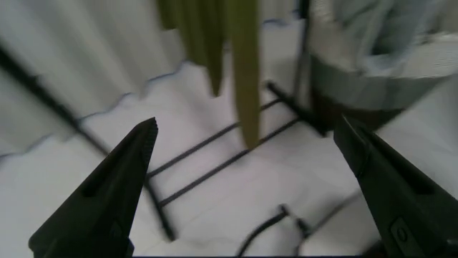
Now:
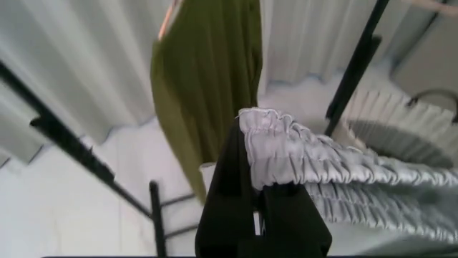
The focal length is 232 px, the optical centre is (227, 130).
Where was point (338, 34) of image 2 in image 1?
out of view
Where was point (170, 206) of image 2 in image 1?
[160, 172]
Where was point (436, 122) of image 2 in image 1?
out of view
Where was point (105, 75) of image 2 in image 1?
[48, 48]
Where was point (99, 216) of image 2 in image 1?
hidden
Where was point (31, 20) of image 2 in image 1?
out of view
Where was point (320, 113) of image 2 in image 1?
[288, 49]
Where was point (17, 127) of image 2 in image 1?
out of view
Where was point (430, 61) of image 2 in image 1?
out of view
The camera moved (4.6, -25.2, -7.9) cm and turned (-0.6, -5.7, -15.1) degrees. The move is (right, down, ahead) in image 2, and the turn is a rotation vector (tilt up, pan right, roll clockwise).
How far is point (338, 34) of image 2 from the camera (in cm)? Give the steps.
Match in image 1: out of view, so can't triangulate
Estimated depth ~ 122.9 cm
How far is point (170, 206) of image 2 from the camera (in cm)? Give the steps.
Match in image 1: (160, 172)
Lens distortion: small
Corrected for the turn = (160, 172) rotated by (0.6, 5.7, 15.1) degrees = (176, 153)
Parallax in y = 153 - 206 = -53 px
Pixels from centre = 153 - 130 = 23 px
Depth = (focal length * move down - pixels from centre * move ahead) / parallax = (232 * (-25.2) - 23 * (-7.9)) / (-53) = (-5846.4 - (-181.7)) / (-53) = -5664.7 / (-53) = 106.9 cm
